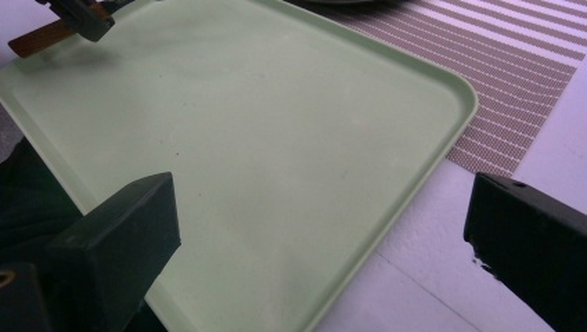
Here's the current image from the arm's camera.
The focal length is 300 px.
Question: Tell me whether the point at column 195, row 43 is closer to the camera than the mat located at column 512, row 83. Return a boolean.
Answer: False

